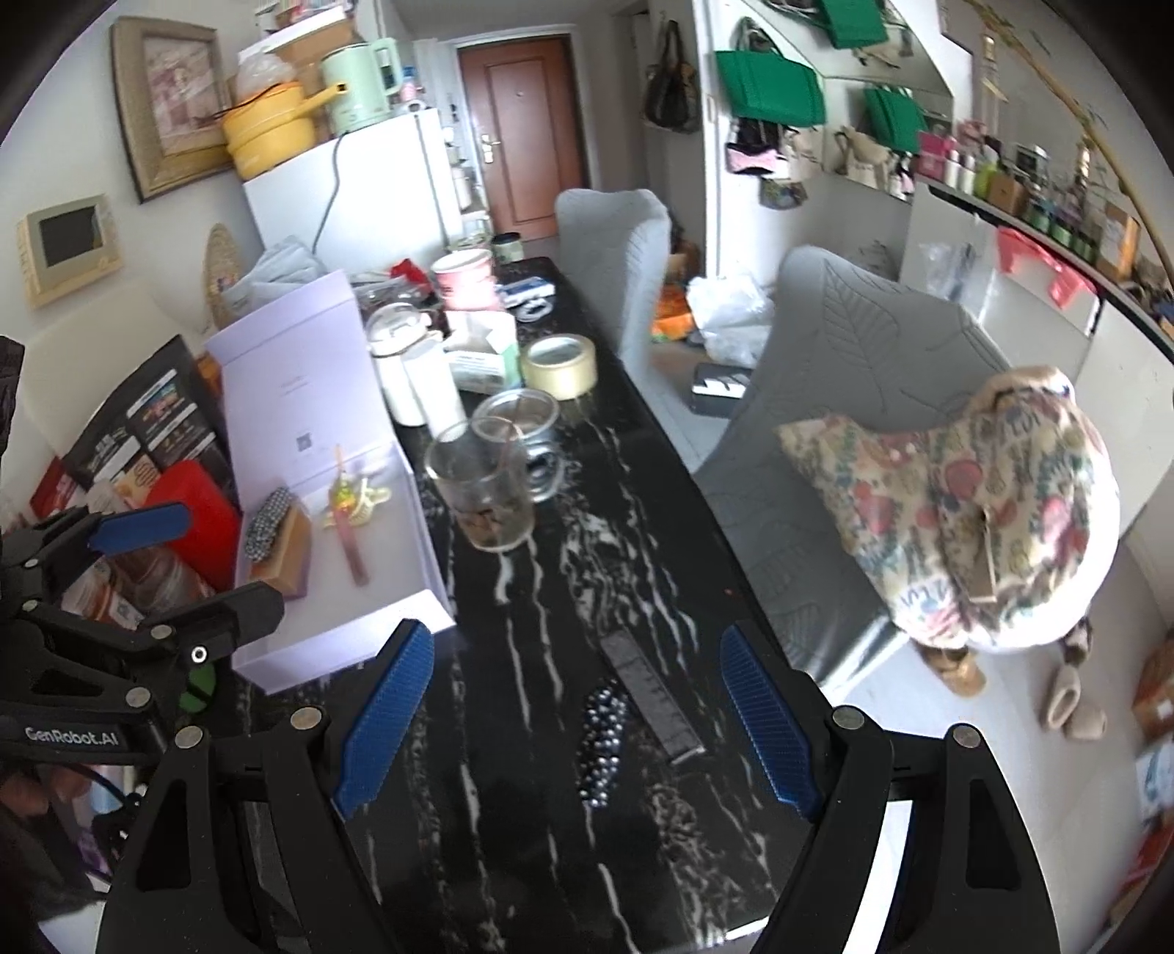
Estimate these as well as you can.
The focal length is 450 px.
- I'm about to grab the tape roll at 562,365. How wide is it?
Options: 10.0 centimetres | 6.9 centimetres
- 10.0 centimetres
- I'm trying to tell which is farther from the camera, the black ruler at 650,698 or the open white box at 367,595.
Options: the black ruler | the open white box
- the open white box
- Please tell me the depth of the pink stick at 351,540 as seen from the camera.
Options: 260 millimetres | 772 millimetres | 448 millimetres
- 448 millimetres
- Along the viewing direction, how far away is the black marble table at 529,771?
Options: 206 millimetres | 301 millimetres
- 301 millimetres
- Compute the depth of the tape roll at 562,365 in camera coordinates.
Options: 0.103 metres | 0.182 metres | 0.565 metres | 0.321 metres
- 0.565 metres
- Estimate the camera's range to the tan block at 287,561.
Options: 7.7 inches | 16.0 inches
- 16.0 inches
